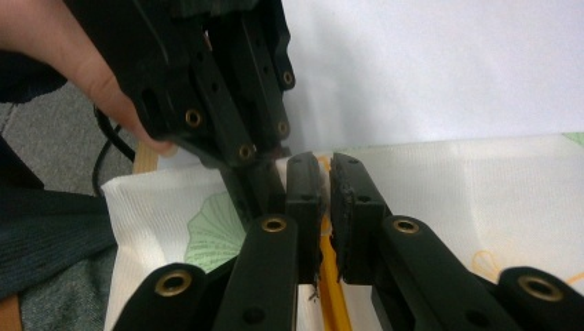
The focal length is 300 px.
Query: Camera-to-point [99, 231] range? I need it in inches. Roughly is fine. Leave out the unit.
Result: 9
Query: i need the depth for point [30, 215]
I need it in inches. Roughly is fine. Leave out the unit.
Result: 9
Query: Can you tell me whether point [365, 17] or point [160, 98] is closer to the camera?
Result: point [160, 98]
Query: Is the separation between point [397, 133] and the camera under 12 inches? (yes/no)
Result: Yes
Query: Could you figure out which of point [448, 224] and point [90, 178] is farther away?
Result: point [90, 178]
Query: How far is point [397, 133] from point [448, 224]? I need it in inches. Roughly is fine. Leave out the unit.
Result: 2
Query: Between point [30, 215] and point [90, 178], what's the distance? I need it in inches. Roughly is fine. Leave out the unit.
Result: 28
